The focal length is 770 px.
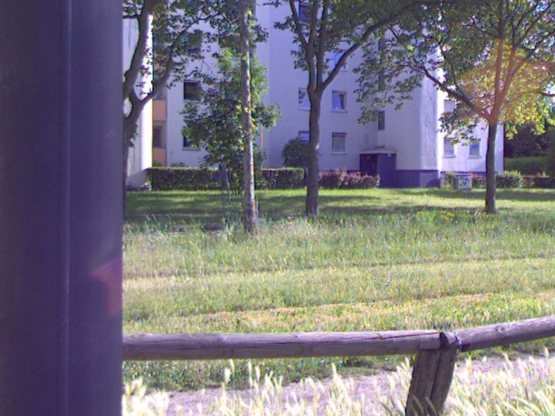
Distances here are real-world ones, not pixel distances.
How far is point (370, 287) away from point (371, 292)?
0.78 feet

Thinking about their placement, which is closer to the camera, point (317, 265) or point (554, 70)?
point (317, 265)

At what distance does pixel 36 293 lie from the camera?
8.08 meters

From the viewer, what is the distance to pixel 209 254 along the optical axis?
11854 millimetres

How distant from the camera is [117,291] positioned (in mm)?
8502

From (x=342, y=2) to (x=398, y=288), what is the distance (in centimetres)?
2166

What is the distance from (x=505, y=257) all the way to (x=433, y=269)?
8.69ft

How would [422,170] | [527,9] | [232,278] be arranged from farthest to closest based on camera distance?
[422,170], [527,9], [232,278]

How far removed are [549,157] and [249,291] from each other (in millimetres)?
42983

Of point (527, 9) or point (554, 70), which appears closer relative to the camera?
point (527, 9)

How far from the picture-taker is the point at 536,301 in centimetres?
780

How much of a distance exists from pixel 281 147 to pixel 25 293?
4084 centimetres

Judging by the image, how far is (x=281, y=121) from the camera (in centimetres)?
5060

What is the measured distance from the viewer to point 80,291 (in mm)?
8277

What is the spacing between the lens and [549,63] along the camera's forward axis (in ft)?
118

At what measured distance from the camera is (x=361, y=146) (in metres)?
52.9

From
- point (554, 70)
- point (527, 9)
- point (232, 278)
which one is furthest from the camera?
point (554, 70)

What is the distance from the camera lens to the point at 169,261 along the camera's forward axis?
11.4 m

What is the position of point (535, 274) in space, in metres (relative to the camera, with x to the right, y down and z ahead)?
(3.34, 0.84, 9.76)

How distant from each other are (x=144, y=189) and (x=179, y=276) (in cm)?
2532

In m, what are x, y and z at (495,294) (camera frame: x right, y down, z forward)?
(2.40, 0.92, 8.30)

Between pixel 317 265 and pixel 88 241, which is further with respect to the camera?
pixel 88 241

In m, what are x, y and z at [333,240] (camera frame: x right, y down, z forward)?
(0.96, 0.53, 12.88)
